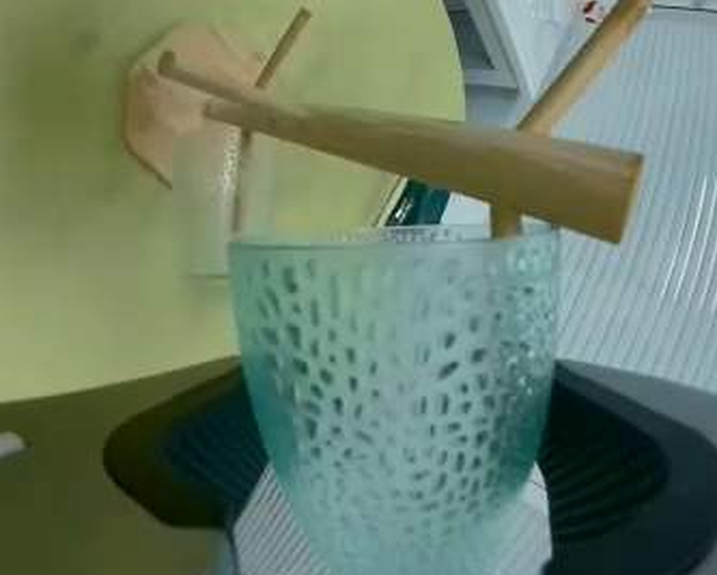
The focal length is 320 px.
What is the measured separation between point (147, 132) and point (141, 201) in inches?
2.64

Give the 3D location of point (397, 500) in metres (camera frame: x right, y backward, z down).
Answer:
(0.007, -0.068, 0.046)

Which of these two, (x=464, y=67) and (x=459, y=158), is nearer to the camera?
(x=459, y=158)

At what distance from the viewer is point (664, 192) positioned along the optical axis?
0.409 metres

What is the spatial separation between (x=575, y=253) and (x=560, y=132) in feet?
0.902

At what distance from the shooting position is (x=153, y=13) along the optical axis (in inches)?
7.68

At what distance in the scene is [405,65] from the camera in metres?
0.378

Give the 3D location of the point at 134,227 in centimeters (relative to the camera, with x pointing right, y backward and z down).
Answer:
(-22.0, -29.1, -4.8)

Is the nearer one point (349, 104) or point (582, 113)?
point (349, 104)

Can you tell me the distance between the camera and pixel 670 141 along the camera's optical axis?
1.313ft

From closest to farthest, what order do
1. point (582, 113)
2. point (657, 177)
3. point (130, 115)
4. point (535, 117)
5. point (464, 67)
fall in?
1. point (535, 117)
2. point (130, 115)
3. point (657, 177)
4. point (582, 113)
5. point (464, 67)

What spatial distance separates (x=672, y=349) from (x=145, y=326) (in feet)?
2.343

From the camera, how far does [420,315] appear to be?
51 mm

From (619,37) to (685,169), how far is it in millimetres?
616

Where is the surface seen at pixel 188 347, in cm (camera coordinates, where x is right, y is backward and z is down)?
(-20.9, -40.0, 8.0)

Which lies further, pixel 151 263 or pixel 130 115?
pixel 151 263

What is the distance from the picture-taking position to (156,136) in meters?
0.253

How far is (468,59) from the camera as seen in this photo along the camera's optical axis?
22.76 inches

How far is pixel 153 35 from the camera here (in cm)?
20.6

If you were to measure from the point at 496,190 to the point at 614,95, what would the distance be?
0.732 m

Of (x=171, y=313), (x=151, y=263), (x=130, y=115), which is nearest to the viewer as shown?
(x=130, y=115)

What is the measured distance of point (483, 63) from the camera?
0.558 meters

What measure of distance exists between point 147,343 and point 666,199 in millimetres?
806
